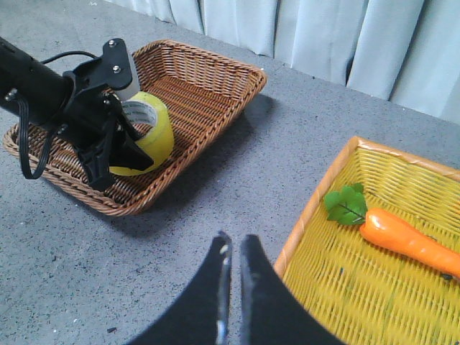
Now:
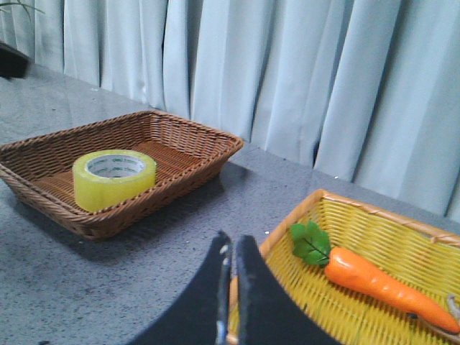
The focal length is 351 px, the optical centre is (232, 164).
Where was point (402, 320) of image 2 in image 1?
[437, 276]
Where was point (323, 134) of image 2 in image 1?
[357, 49]
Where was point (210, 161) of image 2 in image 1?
[234, 111]
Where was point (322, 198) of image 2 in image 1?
[357, 147]
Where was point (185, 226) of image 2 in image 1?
[217, 186]
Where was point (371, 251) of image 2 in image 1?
[409, 199]
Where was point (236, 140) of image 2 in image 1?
[258, 75]
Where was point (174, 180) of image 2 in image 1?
[199, 146]
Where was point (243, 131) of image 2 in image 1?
[265, 47]
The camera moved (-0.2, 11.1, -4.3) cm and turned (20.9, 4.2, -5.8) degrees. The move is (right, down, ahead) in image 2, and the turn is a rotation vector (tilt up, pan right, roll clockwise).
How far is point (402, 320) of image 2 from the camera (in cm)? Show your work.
In image 1: (437, 276)
Lens distortion: small
Corrected for the turn = (437, 276) rotated by (-20.9, -4.2, 5.8) degrees = (423, 460)
Parallax in y = 460 - 320 = 140 px
Pixels from centre = 460 - 164 = 296 px
Depth = (focal length * move down - pixels from centre * move ahead) / parallax = (351 * 11.1 - 296 * (-4.3)) / 140 = (3896.1 - (-1272.8)) / 140 = 5168.9 / 140 = 36.9 cm
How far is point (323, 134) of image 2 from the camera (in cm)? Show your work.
In image 1: (357, 49)
Lens distortion: small
Corrected for the turn = (357, 49) rotated by (-20.9, -4.2, 5.8) degrees = (328, 193)
Parallax in y = 193 - 134 = 59 px
Pixels from centre = 193 - 164 = 29 px
Depth = (focal length * move down - pixels from centre * move ahead) / parallax = (351 * 11.1 - 29 * (-4.3)) / 59 = (3896.1 - (-124.7)) / 59 = 4020.8 / 59 = 68.1 cm
